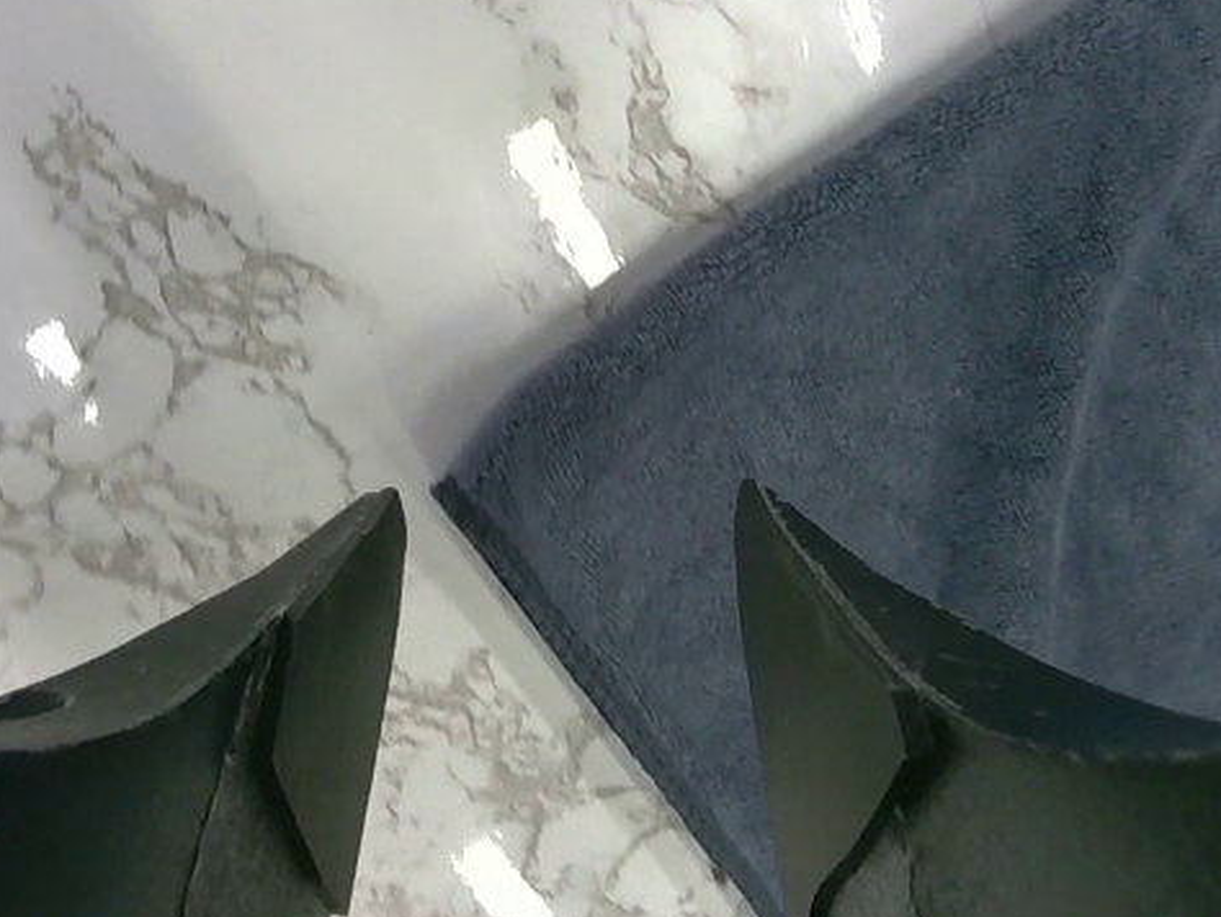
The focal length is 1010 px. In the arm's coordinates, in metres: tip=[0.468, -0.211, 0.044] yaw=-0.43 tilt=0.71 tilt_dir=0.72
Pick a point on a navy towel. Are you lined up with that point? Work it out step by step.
Navy towel: pixel (1052, 343)
Going straight down, the gripper lands at: (507, 443)
Gap right in the image ≈ 0.118 m
Gap up in the image ≈ 0.010 m
Image right, in the arm's axes = (cos(yaw), sin(yaw)) = (cos(-0.43), sin(-0.43)) = (0.909, -0.417)
Image up, in the arm's axes = (-sin(yaw), cos(yaw)) = (0.417, 0.909)
Move = gap right × image right + gap up × image up = 0.118 × (0.909, -0.417) + 0.010 × (0.417, 0.909) = (0.111, -0.040) m
Goal = tip + move = (0.468, -0.211) + (0.111, -0.040) = (0.579, -0.251) m
Distance to move = √(0.111² + (-0.040)²) = 0.118 m
Lined up (within 0.02 m)? 0.118 ≥ 0.02, so no
